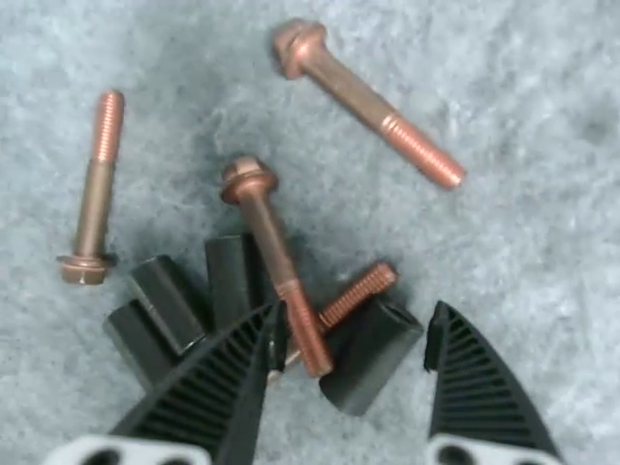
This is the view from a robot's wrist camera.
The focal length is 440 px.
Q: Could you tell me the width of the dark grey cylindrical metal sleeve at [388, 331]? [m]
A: 0.016
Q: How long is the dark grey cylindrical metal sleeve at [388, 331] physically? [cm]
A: 3.5
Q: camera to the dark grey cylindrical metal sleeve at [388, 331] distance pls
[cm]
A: 12.7
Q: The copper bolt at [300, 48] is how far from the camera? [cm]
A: 13.9
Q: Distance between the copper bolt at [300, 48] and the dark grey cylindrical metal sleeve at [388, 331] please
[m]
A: 0.092
